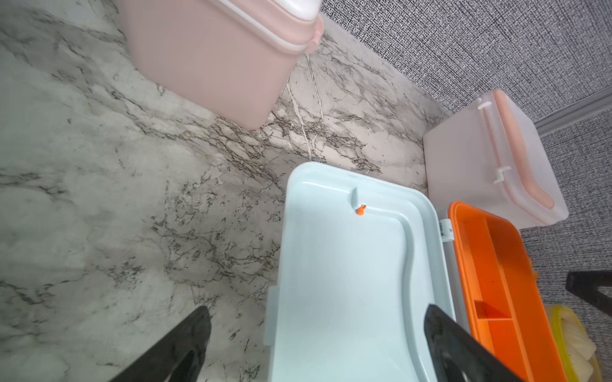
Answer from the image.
the pink box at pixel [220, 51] side-to-side offset from the gripper axis (m): 0.083 left
the lid at pixel [362, 269] side-to-side offset from the gripper axis (m): 0.043 right
fingertips to the pink box along approach axis (m): 0.163
Up/down to aim the jaws at the pink box (camera frame): up
the lid at pixel [362, 269] forward distance from tips along the tool axis (m): 0.076
